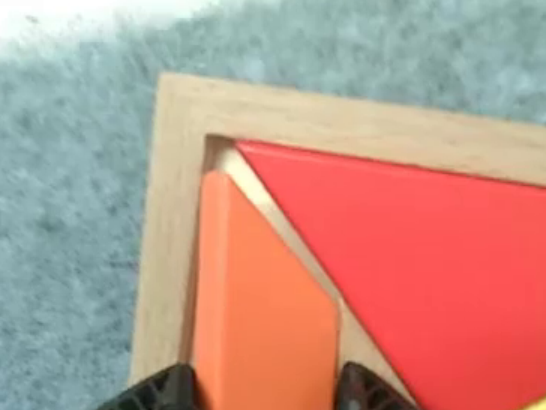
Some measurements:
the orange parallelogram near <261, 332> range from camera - 0.115m
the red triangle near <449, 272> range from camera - 0.119m
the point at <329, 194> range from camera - 0.122m
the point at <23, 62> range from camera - 0.135m
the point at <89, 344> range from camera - 0.142m
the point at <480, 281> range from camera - 0.119m
